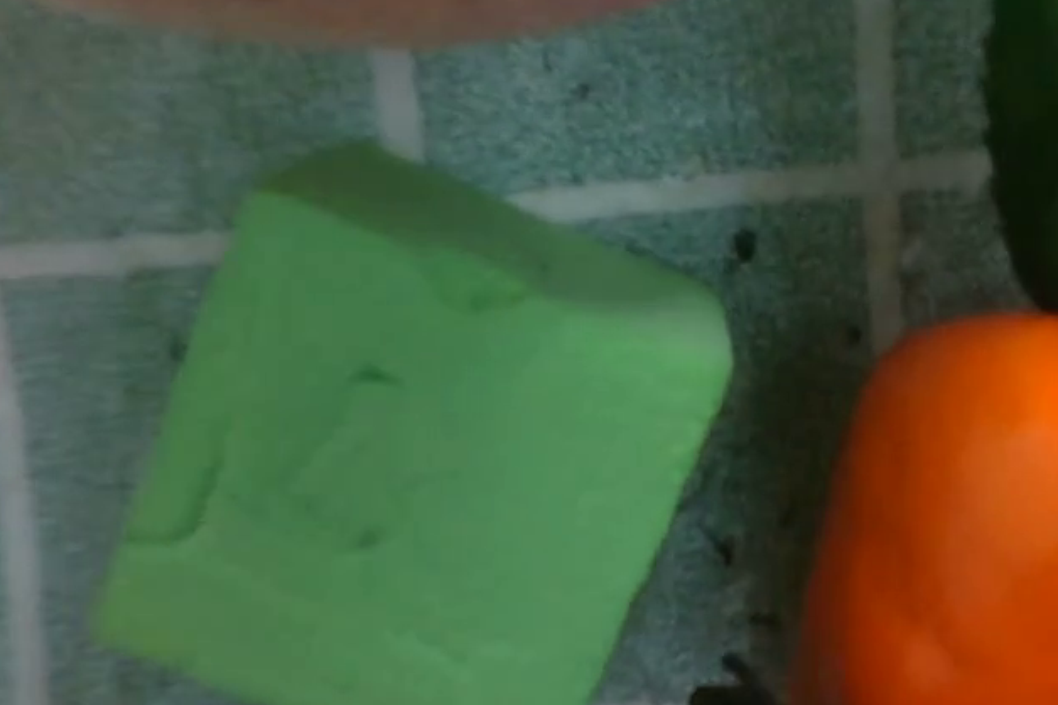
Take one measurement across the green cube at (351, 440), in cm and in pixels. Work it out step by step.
Actual size ≈ 3.4 cm
Edges: (180, 370), (653, 563)
Apparent size = √((653 - 180)² + (563 - 370)²) = 511 px
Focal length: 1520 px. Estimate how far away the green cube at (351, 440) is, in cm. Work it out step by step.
Distance from the camera = focal length × actual size / apparent size = 1520 × 3.4 / 511 = 10.1 cm
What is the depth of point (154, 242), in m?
0.133
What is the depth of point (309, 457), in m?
0.102
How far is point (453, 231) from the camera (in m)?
0.105
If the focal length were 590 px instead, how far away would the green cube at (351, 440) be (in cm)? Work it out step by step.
Distance from the camera = focal length × actual size / apparent size = 590 × 3.4 / 511 = 3.9 cm
